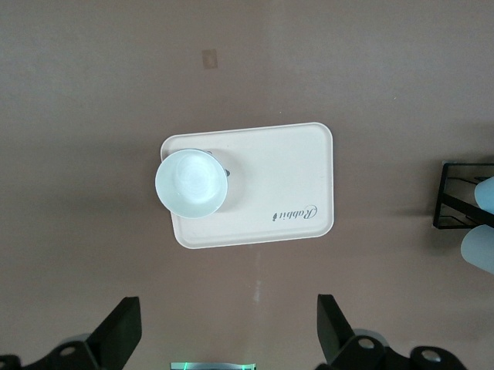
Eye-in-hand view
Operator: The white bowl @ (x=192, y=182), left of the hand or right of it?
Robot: Left.
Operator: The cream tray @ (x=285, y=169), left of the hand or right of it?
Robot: Right.
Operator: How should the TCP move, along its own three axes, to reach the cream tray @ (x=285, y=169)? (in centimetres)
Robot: Right by 7.7 centimetres; up by 6.2 centimetres; forward by 39.6 centimetres.
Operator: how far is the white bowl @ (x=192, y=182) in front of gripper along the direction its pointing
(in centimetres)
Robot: 37.8 centimetres.
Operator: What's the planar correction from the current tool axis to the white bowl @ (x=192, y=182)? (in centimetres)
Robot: Left by 9.2 centimetres; up by 4.0 centimetres.
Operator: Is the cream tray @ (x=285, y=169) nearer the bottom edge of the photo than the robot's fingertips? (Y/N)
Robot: N.
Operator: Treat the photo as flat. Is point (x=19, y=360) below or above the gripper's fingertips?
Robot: Below.
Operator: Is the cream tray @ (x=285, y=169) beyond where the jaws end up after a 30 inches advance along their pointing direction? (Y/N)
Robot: N.
